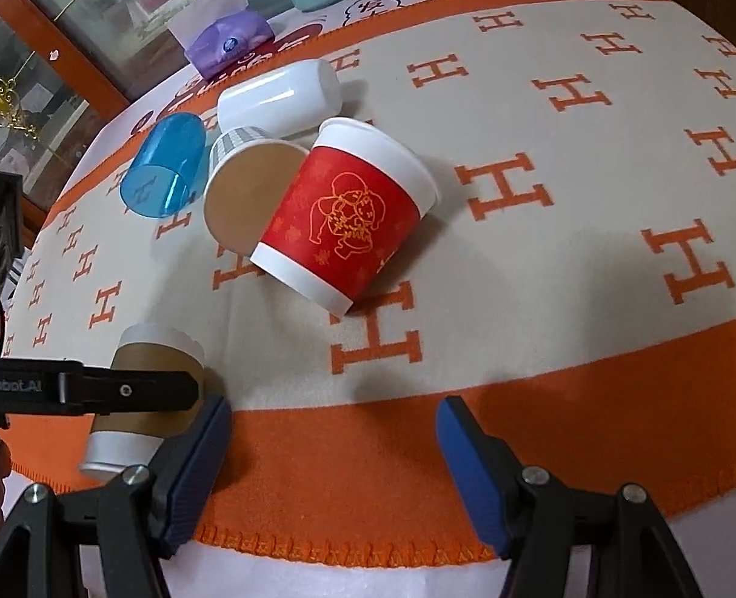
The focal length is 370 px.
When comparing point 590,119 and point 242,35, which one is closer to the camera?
point 590,119

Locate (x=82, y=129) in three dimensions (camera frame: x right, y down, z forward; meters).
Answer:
(-1.381, -0.857, 1.283)

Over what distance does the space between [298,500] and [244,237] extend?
5.76 inches

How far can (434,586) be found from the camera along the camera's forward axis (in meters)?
0.12

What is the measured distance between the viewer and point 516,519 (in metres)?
0.07

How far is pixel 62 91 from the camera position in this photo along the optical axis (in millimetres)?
1213

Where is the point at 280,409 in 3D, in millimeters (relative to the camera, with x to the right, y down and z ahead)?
(-44, 56, 178)

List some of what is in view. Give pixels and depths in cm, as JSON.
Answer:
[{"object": "purple tissue pack", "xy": [227, 40], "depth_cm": 43.4}]

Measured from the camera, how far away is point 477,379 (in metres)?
0.15

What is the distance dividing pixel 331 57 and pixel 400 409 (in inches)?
14.46

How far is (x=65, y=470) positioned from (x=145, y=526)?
0.915ft

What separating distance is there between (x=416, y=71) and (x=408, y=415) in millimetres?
274

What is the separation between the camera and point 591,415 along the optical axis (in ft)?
0.42

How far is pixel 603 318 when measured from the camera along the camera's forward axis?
14.2 cm

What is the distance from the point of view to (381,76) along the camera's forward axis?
0.945 feet

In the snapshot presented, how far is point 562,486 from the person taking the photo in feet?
0.24

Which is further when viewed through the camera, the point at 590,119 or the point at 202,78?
the point at 202,78

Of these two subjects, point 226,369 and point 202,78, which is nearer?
point 226,369
